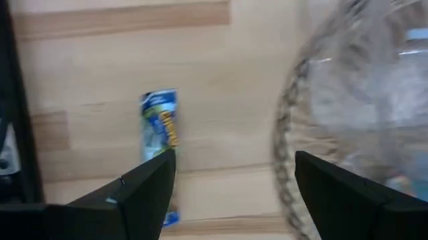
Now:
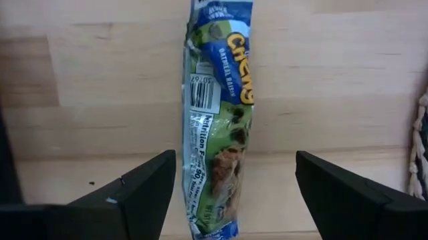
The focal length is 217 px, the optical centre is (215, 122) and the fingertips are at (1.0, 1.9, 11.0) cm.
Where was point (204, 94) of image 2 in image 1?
[153, 140]
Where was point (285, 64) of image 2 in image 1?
[196, 122]
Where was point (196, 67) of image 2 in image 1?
[144, 128]
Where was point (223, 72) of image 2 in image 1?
[158, 131]
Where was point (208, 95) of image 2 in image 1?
[154, 141]
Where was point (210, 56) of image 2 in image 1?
[150, 124]
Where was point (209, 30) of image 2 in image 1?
[149, 111]
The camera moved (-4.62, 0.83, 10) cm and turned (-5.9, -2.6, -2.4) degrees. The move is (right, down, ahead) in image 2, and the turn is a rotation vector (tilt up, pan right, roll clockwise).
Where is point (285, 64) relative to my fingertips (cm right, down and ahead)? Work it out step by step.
Same point in image 1: (196, 122)
Lens distortion: small
With the camera's turn undone = (196, 122) rotated by (5.9, 2.6, 2.4) degrees = (206, 99)
Shift in x = 206 − 285 = -79 px
Pixels from centre = 206 − 215 = -9 px
Depth = (focal length × move right − pixels from centre × move ahead) ÷ shift = (217 × (-4.62) − (-9) × 10) ÷ (-79) = (-1002.54 − (-90)) ÷ (-79) = -912.54 ÷ (-79) = 11.6 cm
Right of the camera = (x − centre x) × depth ÷ focal length = (285 − 215) × 11.6 ÷ 217 = 3.7 cm
Down from the camera = (y − centre y) × depth ÷ focal length = (64 − 122) × 11.6 ÷ 217 = -3.1 cm
Offset = (right, down, depth) − fingertips = (3.7, -3.1, 11.6) − (1.0, 1.9, 11.0) = (2.7, -5.0, 0.6) cm
Would the fingertips close on that exact spot? no
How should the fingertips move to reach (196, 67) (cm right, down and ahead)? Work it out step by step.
Same point in image 1: (144, 128)
Lens distortion: small
With the camera's turn undone = (144, 128) rotated by (5.9, 2.6, 2.4) degrees = (155, 103)
Shift in x = 155 − 196 = -41 px
Pixels from centre = 155 − 215 = -60 px
Depth = (focal length × move right − pixels from centre × move ahead) ÷ shift = (217 × (-4.62) − (-60) × 10) ÷ (-41) = (-1002.54 − (-600)) ÷ (-41) = -402.54 ÷ (-41) = 9.8 cm
Right of the camera = (x − centre x) × depth ÷ focal length = (196 − 215) × 9.8 ÷ 217 = -0.9 cm
Down from the camera = (y − centre y) × depth ÷ focal length = (67 − 122) × 9.8 ÷ 217 = -2.5 cm
Offset = (right, down, depth) − fingertips = (-0.9, -2.5, 9.8) − (1.0, 1.9, 11.0) = (-1.9, -4.4, -1.2) cm
Would the fingertips close on that exact spot? no
